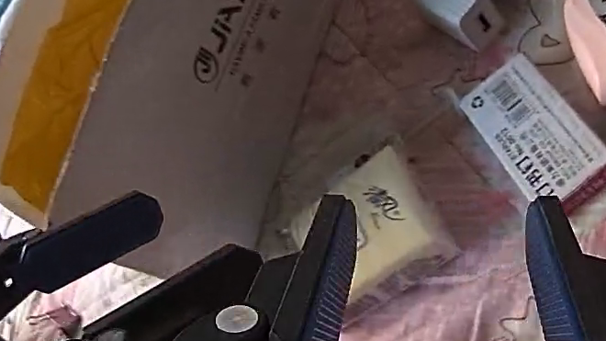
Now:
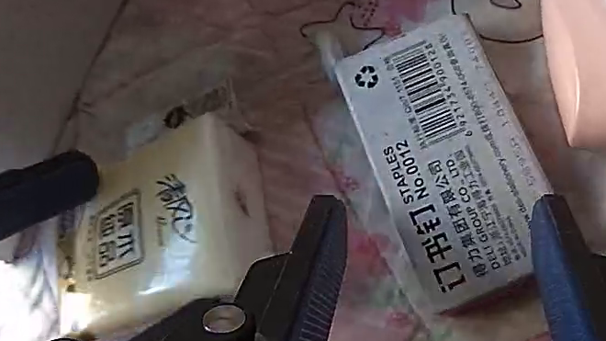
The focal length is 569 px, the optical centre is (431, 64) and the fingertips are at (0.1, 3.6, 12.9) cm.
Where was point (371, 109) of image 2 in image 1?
[483, 119]
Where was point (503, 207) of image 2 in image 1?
[566, 145]
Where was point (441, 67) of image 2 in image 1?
[516, 84]
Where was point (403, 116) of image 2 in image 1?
[501, 115]
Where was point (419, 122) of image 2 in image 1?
[510, 116]
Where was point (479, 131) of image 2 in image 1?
[545, 111]
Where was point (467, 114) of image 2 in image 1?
[536, 104]
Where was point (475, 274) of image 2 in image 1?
[558, 186]
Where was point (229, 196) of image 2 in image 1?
[416, 190]
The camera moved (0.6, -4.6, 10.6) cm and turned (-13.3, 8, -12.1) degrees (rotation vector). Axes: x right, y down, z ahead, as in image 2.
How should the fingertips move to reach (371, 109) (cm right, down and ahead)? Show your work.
Same point in image 1: (483, 119)
Lens distortion: small
Corrected for the turn = (483, 119) rotated by (13.3, -8, 12.1) degrees = (405, -12)
Disparity in y = -12 − 109 = -121 px
Pixels from centre = -12 − 64 = -76 px
Depth = (focal length × move down − pixels from centre × move ahead) ÷ disparity = (569 × (-4.6) − (-76) × 10.6) ÷ (-121) = (-2617.4 − (-805.6)) ÷ (-121) = -1811.8 ÷ (-121) = 15.0 cm
Right of the camera = (x − centre x) × depth ÷ focal length = (371 − 431) × 15.0 ÷ 569 = -1.6 cm
Down from the camera = (y − centre y) × depth ÷ focal length = (109 − 64) × 15.0 ÷ 569 = 1.2 cm
Offset = (right, down, depth) − fingertips = (-1.6, 1.2, 15.0) − (0.1, 3.6, 12.9) = (-1.7, -2.4, 2.1) cm
Would closing now pinch that exact spot? no
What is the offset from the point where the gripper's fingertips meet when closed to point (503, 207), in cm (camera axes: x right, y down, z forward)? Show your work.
Same point in image 1: (566, 145)
Lens distortion: small
Corrected for the turn = (566, 145) rotated by (13.3, -8, 12.1) degrees = (478, 30)
Disparity in y = 30 − 207 = -177 px
Pixels from centre = 30 − 64 = -34 px
Depth = (focal length × move down − pixels from centre × move ahead) ÷ disparity = (569 × (-4.6) − (-34) × 10.6) ÷ (-177) = (-2617.4 − (-360.4)) ÷ (-177) = -2257 ÷ (-177) = 12.8 cm
Right of the camera = (x − centre x) × depth ÷ focal length = (503 − 431) × 12.8 ÷ 569 = 1.6 cm
Down from the camera = (y − centre y) × depth ÷ focal length = (207 − 64) × 12.8 ÷ 569 = 3.2 cm
Offset = (right, down, depth) − fingertips = (1.6, 3.2, 12.8) − (0.1, 3.6, 12.9) = (1.5, -0.4, -0.1) cm
Would closing now pinch that exact spot? yes
